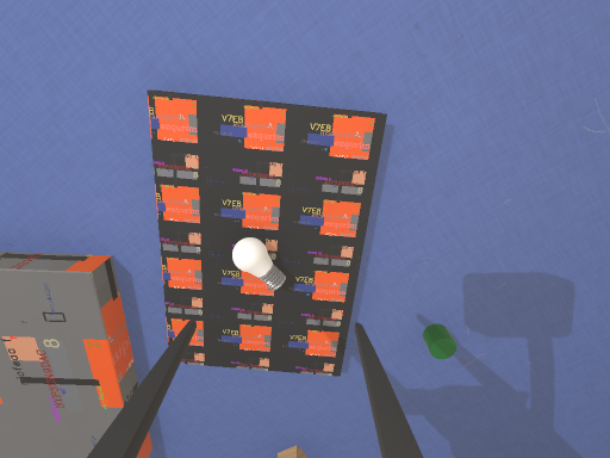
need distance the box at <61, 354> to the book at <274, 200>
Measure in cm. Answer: 21 centimetres
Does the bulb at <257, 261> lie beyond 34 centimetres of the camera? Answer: no
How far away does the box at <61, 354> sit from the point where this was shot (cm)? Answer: 25 centimetres
